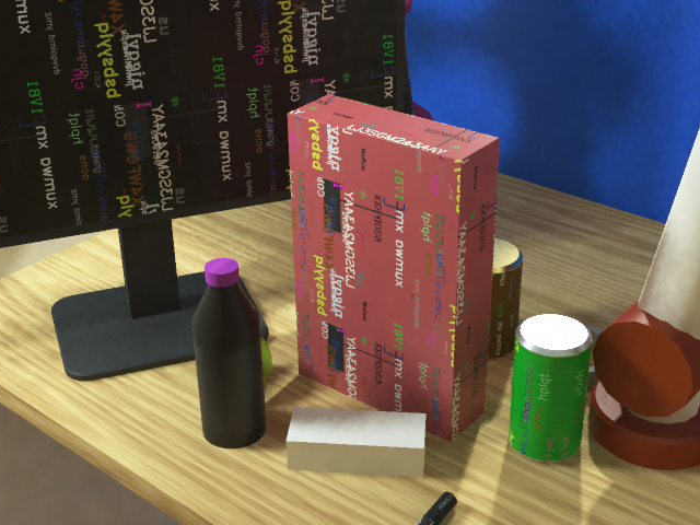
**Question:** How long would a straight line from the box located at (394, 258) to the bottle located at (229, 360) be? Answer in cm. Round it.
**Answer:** 17

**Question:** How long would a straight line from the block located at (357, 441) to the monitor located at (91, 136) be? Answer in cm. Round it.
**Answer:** 40

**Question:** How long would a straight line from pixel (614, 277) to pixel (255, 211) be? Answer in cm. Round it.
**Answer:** 47

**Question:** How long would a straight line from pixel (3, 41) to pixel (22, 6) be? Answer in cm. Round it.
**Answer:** 4

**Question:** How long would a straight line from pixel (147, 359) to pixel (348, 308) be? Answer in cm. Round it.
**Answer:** 24

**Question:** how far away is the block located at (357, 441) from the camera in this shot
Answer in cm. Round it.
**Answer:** 100

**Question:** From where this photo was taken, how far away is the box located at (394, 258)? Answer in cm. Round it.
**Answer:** 100

